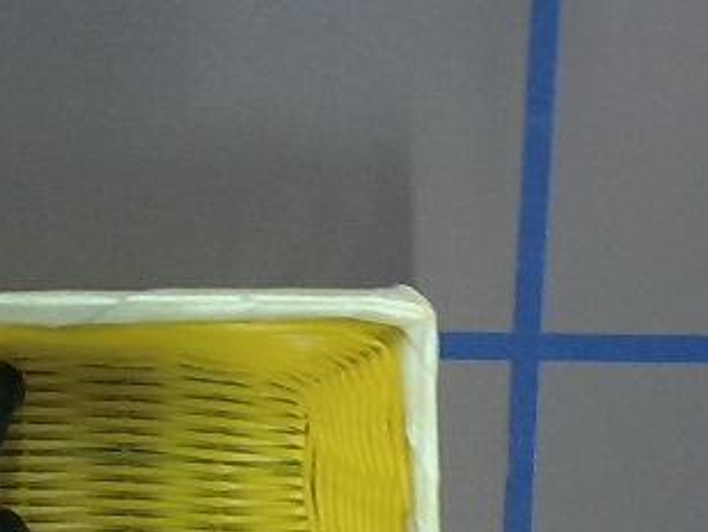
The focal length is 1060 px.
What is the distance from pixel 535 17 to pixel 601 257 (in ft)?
0.286

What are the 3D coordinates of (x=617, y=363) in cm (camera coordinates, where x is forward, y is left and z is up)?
(38.0, -9.4, -3.5)

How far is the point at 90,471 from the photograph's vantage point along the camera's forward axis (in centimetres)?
36.4

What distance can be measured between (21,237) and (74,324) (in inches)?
3.39

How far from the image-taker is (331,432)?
347 millimetres

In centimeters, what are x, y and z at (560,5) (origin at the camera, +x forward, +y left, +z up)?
(37.8, -7.2, 9.0)

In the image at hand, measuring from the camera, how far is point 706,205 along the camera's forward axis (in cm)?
38.1

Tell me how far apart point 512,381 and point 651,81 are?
0.381 ft

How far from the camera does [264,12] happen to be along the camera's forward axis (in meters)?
0.376

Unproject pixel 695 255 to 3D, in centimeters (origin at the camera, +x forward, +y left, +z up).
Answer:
(38.1, -12.1, 0.3)

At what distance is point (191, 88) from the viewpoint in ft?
1.230

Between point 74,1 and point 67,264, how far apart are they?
0.092 meters

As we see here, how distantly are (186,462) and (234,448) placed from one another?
1.8 cm

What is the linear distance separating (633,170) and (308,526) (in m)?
0.169

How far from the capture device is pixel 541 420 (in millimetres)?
379

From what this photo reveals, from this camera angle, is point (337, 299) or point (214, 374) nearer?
point (337, 299)

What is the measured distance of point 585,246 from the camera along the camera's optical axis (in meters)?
0.380

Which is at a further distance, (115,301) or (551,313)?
(551,313)

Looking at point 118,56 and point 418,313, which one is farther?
point 118,56

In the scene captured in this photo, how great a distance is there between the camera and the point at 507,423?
0.379m

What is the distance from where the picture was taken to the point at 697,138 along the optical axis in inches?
14.96
